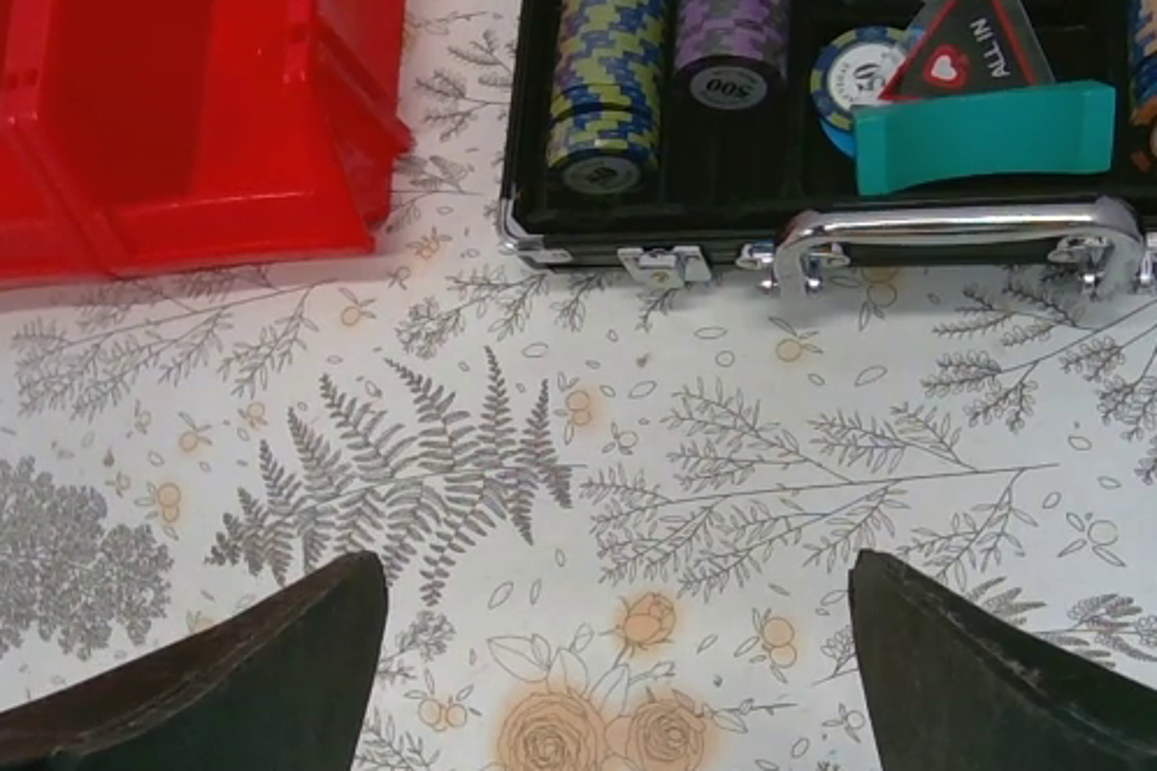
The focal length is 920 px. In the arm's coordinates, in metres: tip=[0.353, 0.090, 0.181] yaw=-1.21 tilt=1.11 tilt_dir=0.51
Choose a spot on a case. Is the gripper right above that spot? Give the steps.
Case: at (681, 238)
Spot straight below the gripper: (759, 618)
Error right in the picture ≈ -0.017 m
Error up in the picture ≈ 0.121 m
Picture right, in the arm's axes = (cos(yaw), sin(yaw)) = (cos(-1.21), sin(-1.21)) = (0.353, -0.936)
Picture up, in the arm's axes = (-sin(yaw), cos(yaw)) = (0.936, 0.353)
Move = error right * picture right + error up * picture up = -0.017 * (0.353, -0.936) + 0.121 * (0.936, 0.353) = (0.107, 0.059) m
Goal = tip + move = (0.353, 0.090) + (0.107, 0.059) = (0.460, 0.149) m
Distance to move = sqrt(0.107^2 + 0.059^2) = 0.122 m
Lined up (within 0.02 m)? 0.122 >= 0.02, so no
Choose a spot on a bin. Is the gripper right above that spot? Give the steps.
Bin: at (115, 124)
Spot straight below the gripper: (759, 618)
Error right in the picture ≈ -0.244 m
Error up in the picture ≈ 0.192 m
Picture right, in the arm's axes = (cos(yaw), sin(yaw)) = (cos(-1.21), sin(-1.21)) = (0.353, -0.936)
Picture up, in the arm's axes = (-sin(yaw), cos(yaw)) = (0.936, 0.353)
Move = error right * picture right + error up * picture up = -0.244 * (0.353, -0.936) + 0.192 * (0.936, 0.353) = (0.094, 0.296) m
Goal = tip + move = (0.353, 0.090) + (0.094, 0.296) = (0.447, 0.386) m
Distance to move = sqrt(0.094^2 + 0.296^2) = 0.311 m
Lined up (within 0.02 m)? 0.311 >= 0.02, so no
